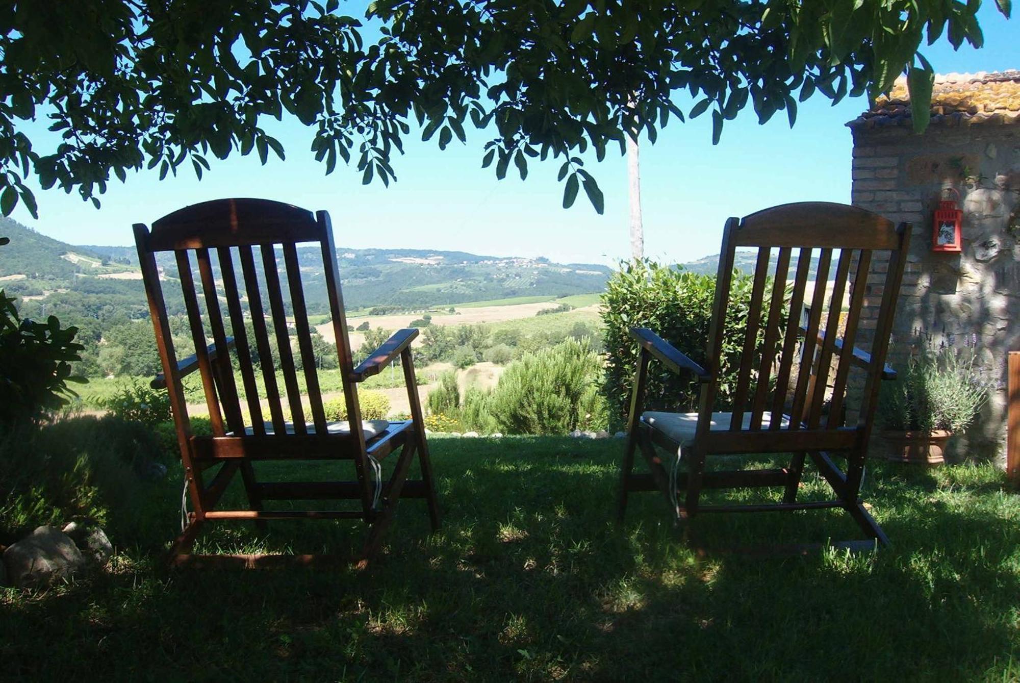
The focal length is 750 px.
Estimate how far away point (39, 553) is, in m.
2.31
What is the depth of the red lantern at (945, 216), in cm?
452.7
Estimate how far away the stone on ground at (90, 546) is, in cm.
252.9
